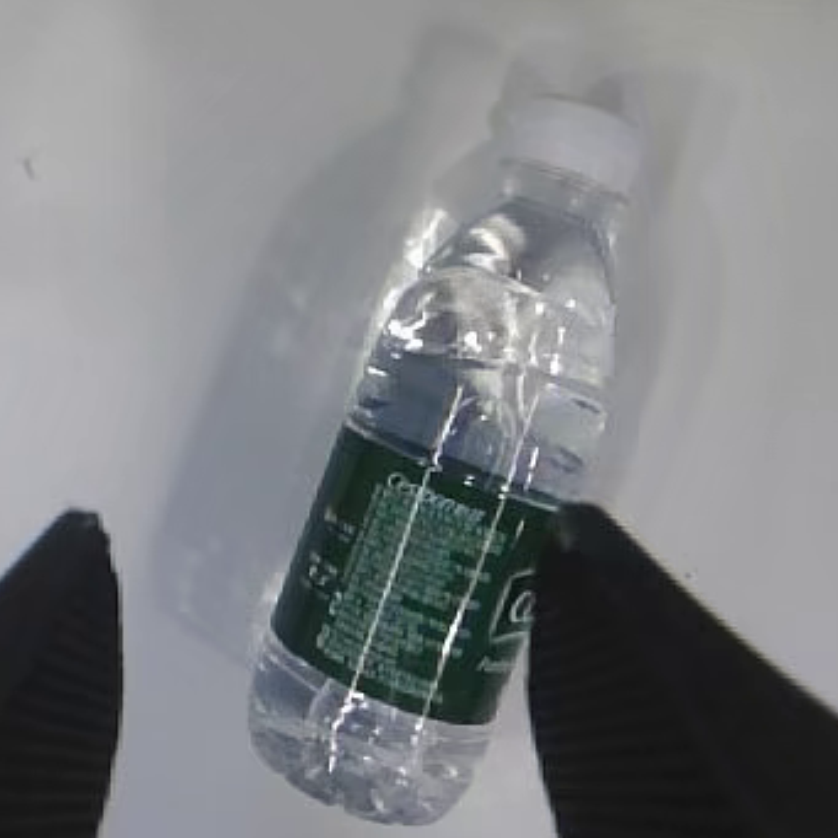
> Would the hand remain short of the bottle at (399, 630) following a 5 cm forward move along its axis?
Yes.
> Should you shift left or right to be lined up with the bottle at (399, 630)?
Right, judging by the image.
